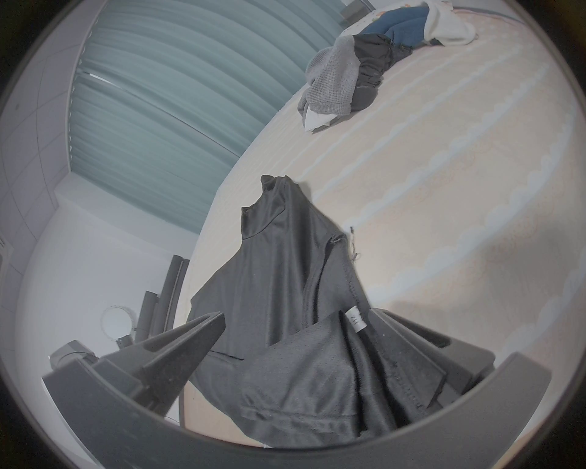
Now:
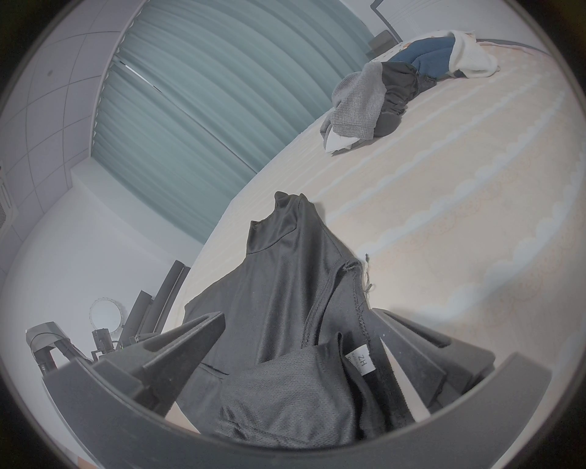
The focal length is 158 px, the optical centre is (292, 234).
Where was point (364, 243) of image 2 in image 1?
[348, 217]
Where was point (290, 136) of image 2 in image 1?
[268, 115]
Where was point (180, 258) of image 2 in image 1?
[178, 253]
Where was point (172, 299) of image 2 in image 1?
[177, 294]
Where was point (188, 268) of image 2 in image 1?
[187, 261]
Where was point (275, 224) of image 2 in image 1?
[265, 208]
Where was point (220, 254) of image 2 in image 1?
[216, 244]
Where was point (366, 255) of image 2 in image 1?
[351, 227]
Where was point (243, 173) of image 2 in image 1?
[226, 158]
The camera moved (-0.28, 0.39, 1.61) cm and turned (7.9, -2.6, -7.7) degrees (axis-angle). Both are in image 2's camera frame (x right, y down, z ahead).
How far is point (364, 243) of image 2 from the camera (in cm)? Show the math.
Match in image 1: (348, 217)
Lens distortion: small
With the camera's turn undone = (348, 217) rotated by (-7.9, 2.6, 7.7) degrees = (356, 247)
Disparity in x = 356 − 364 = -8 px, too small to triangulate
Depth by eye ≈ 15.3 cm
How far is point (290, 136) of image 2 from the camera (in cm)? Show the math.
Match in image 1: (268, 115)
Lens distortion: too large to triangulate
Depth by eye ≈ 130.0 cm
